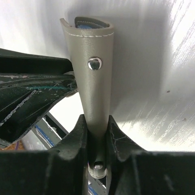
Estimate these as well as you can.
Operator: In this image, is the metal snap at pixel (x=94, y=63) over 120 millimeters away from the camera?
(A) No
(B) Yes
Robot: A
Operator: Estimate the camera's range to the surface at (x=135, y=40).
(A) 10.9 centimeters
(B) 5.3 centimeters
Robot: A
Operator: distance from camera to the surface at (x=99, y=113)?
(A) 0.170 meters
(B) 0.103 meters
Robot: B
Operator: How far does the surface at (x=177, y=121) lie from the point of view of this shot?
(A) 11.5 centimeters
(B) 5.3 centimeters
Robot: A
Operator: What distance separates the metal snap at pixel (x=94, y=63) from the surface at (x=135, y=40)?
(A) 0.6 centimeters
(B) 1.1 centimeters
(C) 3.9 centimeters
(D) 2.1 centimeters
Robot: C
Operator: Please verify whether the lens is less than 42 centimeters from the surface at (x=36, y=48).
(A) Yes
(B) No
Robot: A
